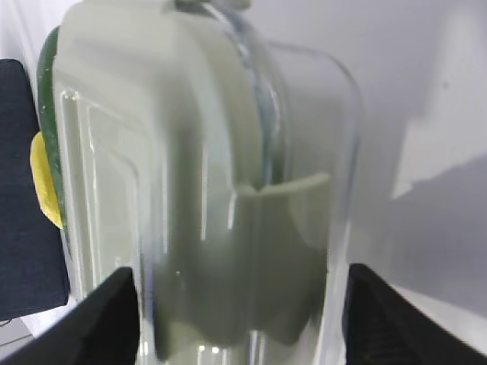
How much space is there between your fingertips and the box @ (204, 173)? approx. 45 mm
